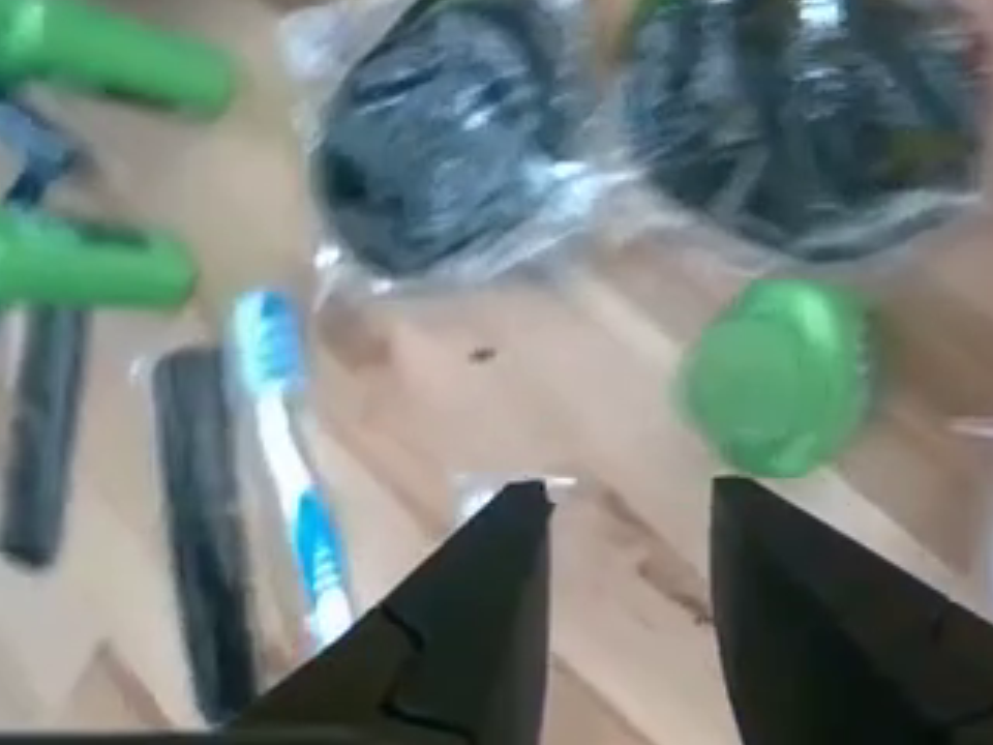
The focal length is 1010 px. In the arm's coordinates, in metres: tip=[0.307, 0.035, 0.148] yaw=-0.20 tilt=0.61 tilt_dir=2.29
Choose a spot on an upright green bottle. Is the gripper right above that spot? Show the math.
Upright green bottle: at (777, 374)
Where the gripper would land: (815, 451)
Gap right in the picture ≈ -0.004 m
Gap up in the picture ≈ 0.014 m
Picture right, in the arm's axes = (cos(yaw), sin(yaw)) = (cos(-0.20), sin(-0.20)) = (0.980, -0.199)
Picture up, in the arm's axes = (-sin(yaw), cos(yaw)) = (0.199, 0.980)
Move = gap right × picture right + gap up × picture up = -0.004 × (0.980, -0.199) + 0.014 × (0.199, 0.980) = (-0.001, 0.015) m
New position = tip + move = (0.307, 0.035) + (-0.001, 0.015) = (0.306, 0.050) m
Distance to move = √((-0.001)² + 0.015²) = 0.015 m
Lined up (within 0.02 m)? 0.015 < 0.02, so yes
